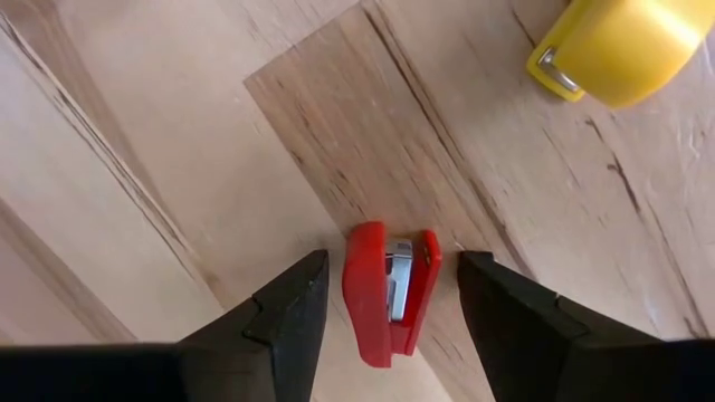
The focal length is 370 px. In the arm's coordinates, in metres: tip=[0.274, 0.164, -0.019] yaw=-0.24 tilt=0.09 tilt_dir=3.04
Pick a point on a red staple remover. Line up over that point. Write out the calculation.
Red staple remover: pixel (391, 273)
Going straight down, the gripper lands at: (398, 264)
Gap right in the picture ≈ -0.003 m
Gap up in the picture ≈ 0.002 m
Picture right, in the arm's axes = (cos(yaw), sin(yaw)) = (cos(-0.24), sin(-0.24)) = (0.971, -0.238)
Picture up, in the arm's axes = (-sin(yaw), cos(yaw)) = (0.238, 0.971)
Move = gap right × picture right + gap up × picture up = -0.003 × (0.971, -0.238) + 0.002 × (0.238, 0.971) = (-0.002, 0.003) m
Target = tip + move = (0.274, 0.164) + (-0.002, 0.003) = (0.272, 0.167) m
Length of the move = √((-0.002)² + 0.003²) = 0.004 m
Lined up already (within 0.02 m)? 0.004 < 0.02, so yes
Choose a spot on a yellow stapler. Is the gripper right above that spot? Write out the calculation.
Yellow stapler: pixel (619, 45)
Going straight down, the gripper lands at: (398, 264)
Gap right in the picture ≈ 0.038 m
Gap up in the picture ≈ 0.060 m
Picture right, in the arm's axes = (cos(yaw), sin(yaw)) = (cos(-0.24), sin(-0.24)) = (0.971, -0.238)
Picture up, in the arm's axes = (-sin(yaw), cos(yaw)) = (0.238, 0.971)
Move = gap right × picture right + gap up × picture up = 0.038 × (0.971, -0.238) + 0.060 × (0.238, 0.971) = (0.051, 0.049) m
Target = tip + move = (0.274, 0.164) + (0.051, 0.049) = (0.325, 0.213) m
Length of the move = √(0.051² + 0.049²) = 0.071 m
Lined up (within 0.02 m)? 0.071 ≥ 0.02, so no
